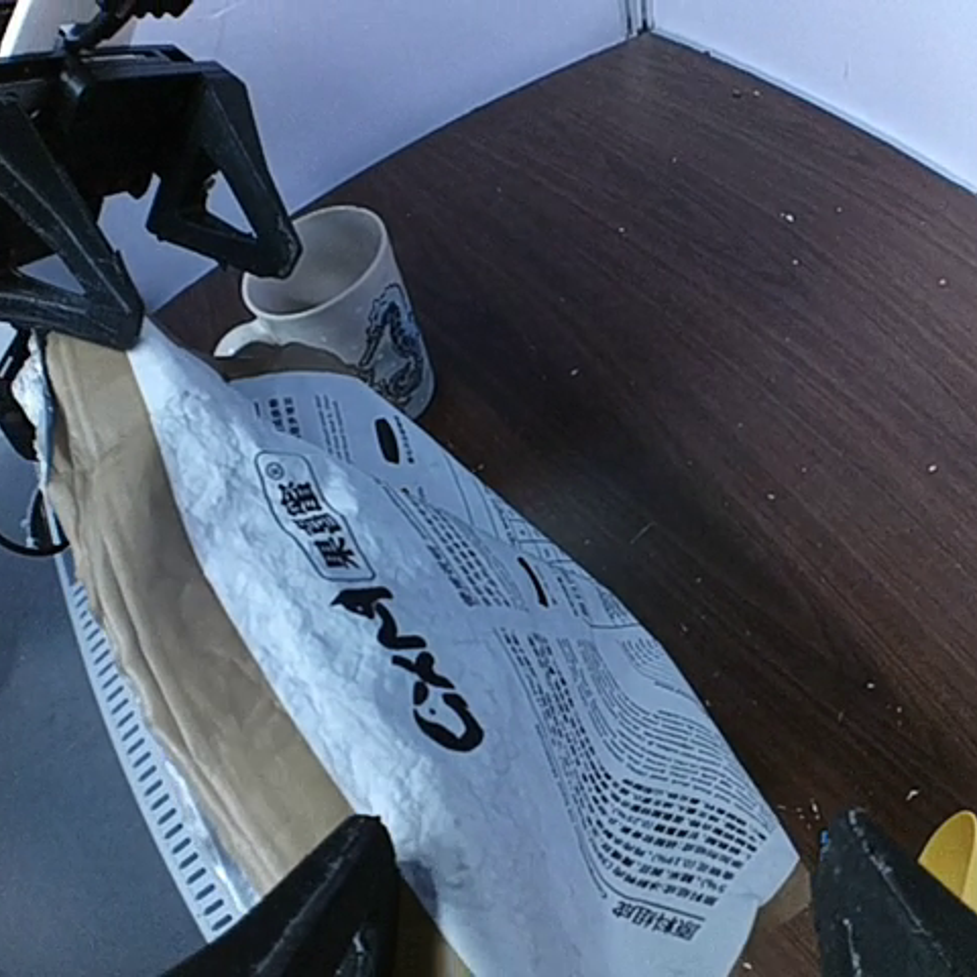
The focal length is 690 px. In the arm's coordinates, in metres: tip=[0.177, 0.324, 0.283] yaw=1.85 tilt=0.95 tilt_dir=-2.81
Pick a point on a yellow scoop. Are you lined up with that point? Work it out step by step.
Yellow scoop: pixel (953, 853)
Going straight down, the gripper lands at: (652, 854)
Error right in the image ≈ 0.151 m
Error up in the image ≈ -0.018 m
Image right, in the arm's axes = (cos(yaw), sin(yaw)) = (cos(1.85), sin(1.85)) = (-0.276, 0.961)
Image up, in the arm's axes = (-sin(yaw), cos(yaw)) = (-0.961, -0.276)
Move = error right × image right + error up × image up = 0.151 × (-0.276, 0.961) + (-0.018) × (-0.961, -0.276) = (-0.024, 0.150) m
Target = tip + move = (0.177, 0.324) + (-0.024, 0.150) = (0.153, 0.474) m
Length of the move = √((-0.024)² + 0.150²) = 0.152 m
Lined up (within 0.02 m)? 0.152 ≥ 0.02, so no
